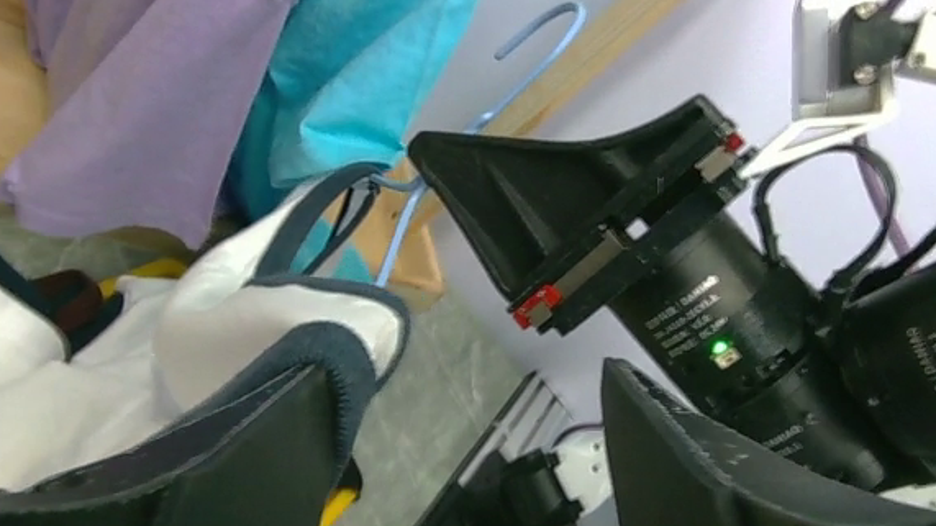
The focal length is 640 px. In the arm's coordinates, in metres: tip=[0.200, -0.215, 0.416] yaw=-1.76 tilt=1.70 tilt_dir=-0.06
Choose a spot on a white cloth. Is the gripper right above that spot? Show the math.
White cloth: at (53, 415)
Where the gripper would land: below the image
Offset right in the image: about -0.057 m
Offset up in the image: about 0.110 m
Image right, in the arm's axes = (cos(yaw), sin(yaw)) = (cos(-1.76), sin(-1.76)) = (-0.188, -0.982)
Image up, in the arm's axes = (-sin(yaw), cos(yaw)) = (0.982, -0.188)
Move = offset right * image right + offset up * image up = -0.057 * (-0.188, -0.982) + 0.110 * (0.982, -0.188) = (0.119, 0.035) m
Target = tip + move = (0.200, -0.215) + (0.119, 0.035) = (0.319, -0.180) m
Length of the move = sqrt(0.119^2 + 0.035^2) = 0.124 m
Lined up (within 0.02 m)? 0.124 >= 0.02, so no
